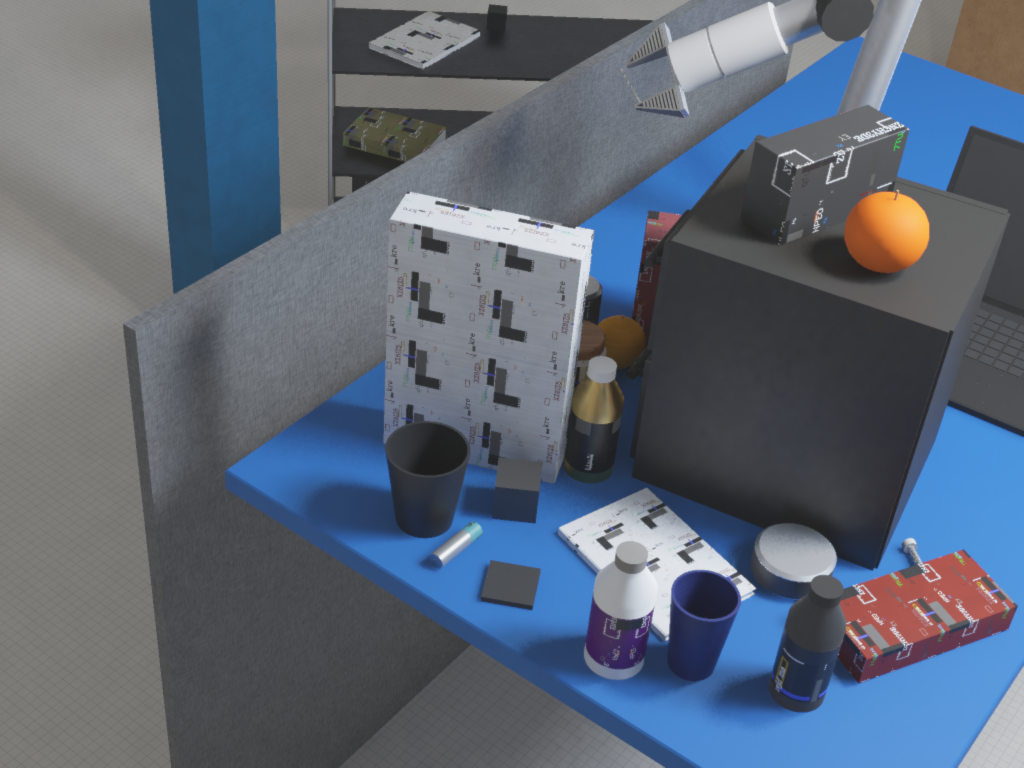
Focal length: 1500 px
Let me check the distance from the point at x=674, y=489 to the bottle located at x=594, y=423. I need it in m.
0.13
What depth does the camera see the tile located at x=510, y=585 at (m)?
1.53
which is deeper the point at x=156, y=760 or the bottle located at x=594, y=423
point at x=156, y=760
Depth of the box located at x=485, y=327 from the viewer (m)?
1.56
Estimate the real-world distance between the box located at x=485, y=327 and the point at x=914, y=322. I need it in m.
0.43
